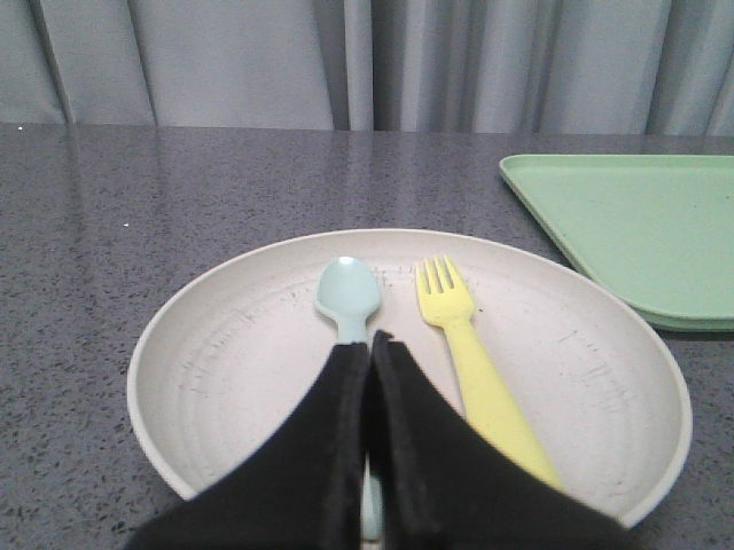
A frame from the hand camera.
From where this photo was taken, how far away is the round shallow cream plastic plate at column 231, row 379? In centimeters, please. Approximately 23.1 cm.
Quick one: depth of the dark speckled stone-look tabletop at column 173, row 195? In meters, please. It's roughly 0.429 m from the lens.
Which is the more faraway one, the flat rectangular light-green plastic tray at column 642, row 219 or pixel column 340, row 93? Pixel column 340, row 93, by depth.
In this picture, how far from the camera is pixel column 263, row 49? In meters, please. It's roughly 0.591 m from the lens.
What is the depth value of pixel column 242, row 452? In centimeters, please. 19.8 cm, roughly.
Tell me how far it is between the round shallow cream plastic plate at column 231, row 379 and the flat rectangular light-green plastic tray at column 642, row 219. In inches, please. The distance is about 12.0 in.
